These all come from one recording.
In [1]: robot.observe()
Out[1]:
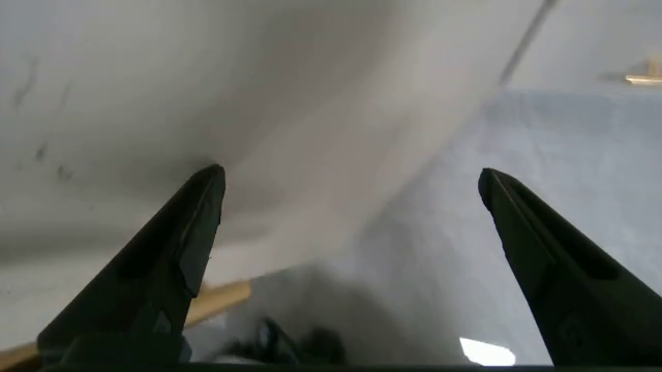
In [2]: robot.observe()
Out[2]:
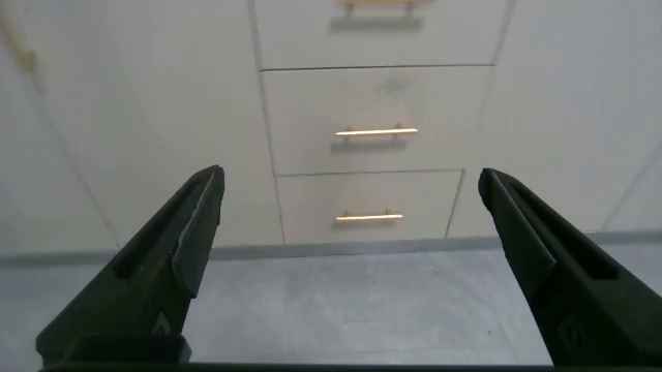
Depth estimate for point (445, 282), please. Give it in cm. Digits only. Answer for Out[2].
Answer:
85.4
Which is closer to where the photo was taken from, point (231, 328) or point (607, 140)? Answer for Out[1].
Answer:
point (607, 140)
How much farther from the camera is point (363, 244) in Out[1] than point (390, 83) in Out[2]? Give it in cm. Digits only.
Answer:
13.0
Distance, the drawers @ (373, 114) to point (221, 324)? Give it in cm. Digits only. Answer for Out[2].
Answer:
58.3
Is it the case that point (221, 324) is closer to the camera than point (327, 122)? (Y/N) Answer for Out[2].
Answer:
N.
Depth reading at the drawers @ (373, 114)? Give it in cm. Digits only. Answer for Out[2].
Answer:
62.3
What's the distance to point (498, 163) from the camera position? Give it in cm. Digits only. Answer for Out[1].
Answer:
67.7
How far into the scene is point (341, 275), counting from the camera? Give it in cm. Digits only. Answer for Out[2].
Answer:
87.5
